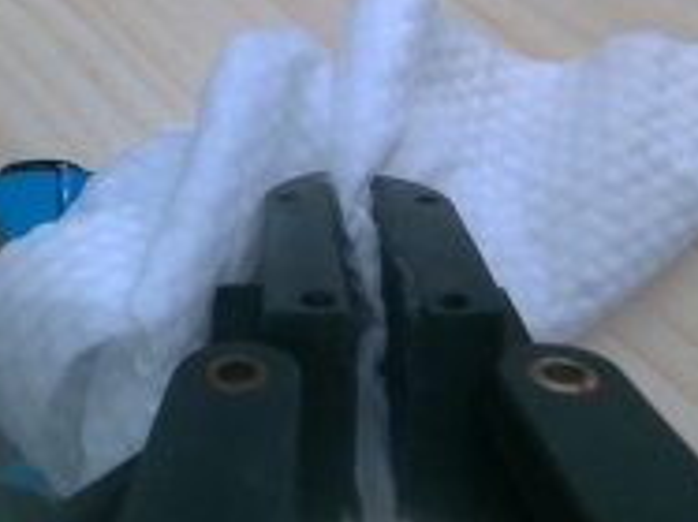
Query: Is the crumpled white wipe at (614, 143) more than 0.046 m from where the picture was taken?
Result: Yes
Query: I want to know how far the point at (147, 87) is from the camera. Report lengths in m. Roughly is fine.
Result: 0.14 m
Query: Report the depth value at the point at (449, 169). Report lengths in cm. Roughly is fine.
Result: 10 cm
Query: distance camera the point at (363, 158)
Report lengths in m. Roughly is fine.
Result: 0.10 m
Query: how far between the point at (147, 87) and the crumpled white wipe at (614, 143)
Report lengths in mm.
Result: 82 mm
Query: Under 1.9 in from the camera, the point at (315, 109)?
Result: No
